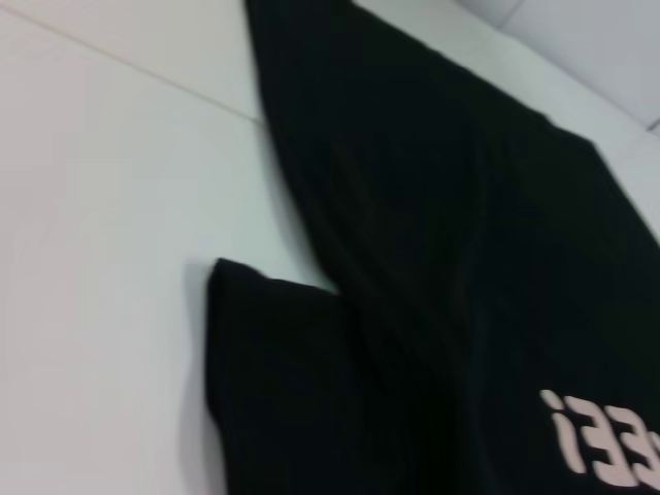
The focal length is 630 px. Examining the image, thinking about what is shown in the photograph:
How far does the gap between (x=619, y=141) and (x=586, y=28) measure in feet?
0.700

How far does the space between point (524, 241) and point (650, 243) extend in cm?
26.6

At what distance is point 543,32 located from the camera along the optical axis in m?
1.018

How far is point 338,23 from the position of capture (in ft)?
1.844

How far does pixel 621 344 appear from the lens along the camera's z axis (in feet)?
1.513

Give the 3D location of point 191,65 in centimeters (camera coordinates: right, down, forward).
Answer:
(-7.9, -11.1, 37.7)

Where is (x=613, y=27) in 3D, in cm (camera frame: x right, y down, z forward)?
(46.9, -36.5, 102.9)

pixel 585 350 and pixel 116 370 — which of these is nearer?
pixel 116 370

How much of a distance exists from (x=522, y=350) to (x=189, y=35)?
0.922ft

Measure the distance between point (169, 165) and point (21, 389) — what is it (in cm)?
14.1

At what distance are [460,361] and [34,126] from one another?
227mm

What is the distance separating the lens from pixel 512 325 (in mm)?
382

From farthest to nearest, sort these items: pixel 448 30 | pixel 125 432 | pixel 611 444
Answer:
pixel 448 30
pixel 611 444
pixel 125 432

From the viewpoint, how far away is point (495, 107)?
0.652 metres

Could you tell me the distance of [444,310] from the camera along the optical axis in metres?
0.345

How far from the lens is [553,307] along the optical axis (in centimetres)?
43.3

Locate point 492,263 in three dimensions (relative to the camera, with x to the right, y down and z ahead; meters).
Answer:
(0.112, 0.008, 0.419)

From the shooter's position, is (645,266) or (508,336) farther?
(645,266)

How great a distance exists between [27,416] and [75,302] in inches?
1.84

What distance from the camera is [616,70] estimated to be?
42.67 inches

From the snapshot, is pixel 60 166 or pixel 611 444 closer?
pixel 60 166

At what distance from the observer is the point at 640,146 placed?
3.339 feet

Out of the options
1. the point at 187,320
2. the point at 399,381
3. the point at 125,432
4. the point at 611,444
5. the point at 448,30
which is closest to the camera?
the point at 125,432
